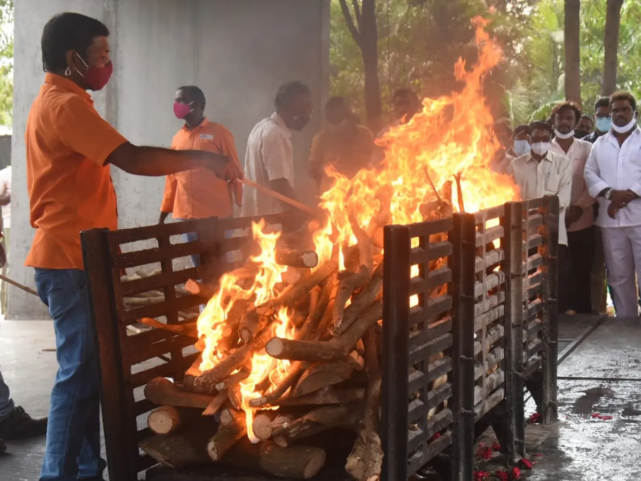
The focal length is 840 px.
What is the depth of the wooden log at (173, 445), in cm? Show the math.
Endpoints: (142, 450), (216, 423)
Physical size ≈ 33.5 cm
Size in pixels = sqrt((216 - 142)^2 + (450 - 423)^2) = 79 px
Depth = focal length * physical size / size in pixels = 840 * 33.5 / 79 = 356.2 cm
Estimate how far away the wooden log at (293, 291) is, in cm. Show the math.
Endpoints: (258, 314), (337, 262)
Physical size ≈ 43.3 cm
Size in pixels = sqrt((337 - 258)^2 + (314 - 262)^2) = 95 px
Depth = focal length * physical size / size in pixels = 840 * 43.3 / 95 = 382.9 cm
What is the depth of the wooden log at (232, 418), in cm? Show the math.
Endpoints: (219, 417), (244, 417)
Physical size ≈ 10.7 cm
Size in pixels = 244 - 219 = 25 px
Depth = focal length * physical size / size in pixels = 840 * 10.7 / 25 = 359.5 cm
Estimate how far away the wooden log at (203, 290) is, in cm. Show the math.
Endpoints: (184, 285), (216, 292)
Physical size ≈ 15.8 cm
Size in pixels = sqrt((216 - 184)^2 + (292 - 285)^2) = 33 px
Depth = focal length * physical size / size in pixels = 840 * 15.8 / 33 = 402.2 cm
